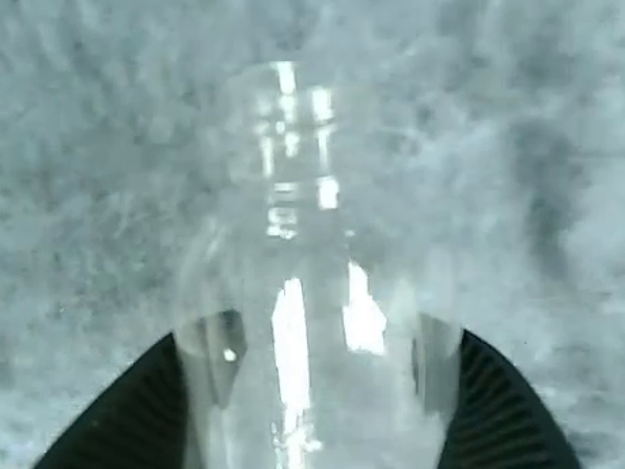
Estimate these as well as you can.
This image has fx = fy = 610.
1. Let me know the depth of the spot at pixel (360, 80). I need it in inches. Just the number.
4
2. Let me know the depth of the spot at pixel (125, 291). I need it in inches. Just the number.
6
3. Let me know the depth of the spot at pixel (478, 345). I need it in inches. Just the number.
5
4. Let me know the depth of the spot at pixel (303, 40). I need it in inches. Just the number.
4
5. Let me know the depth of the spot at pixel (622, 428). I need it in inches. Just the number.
6
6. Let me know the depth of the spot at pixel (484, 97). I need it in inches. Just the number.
4
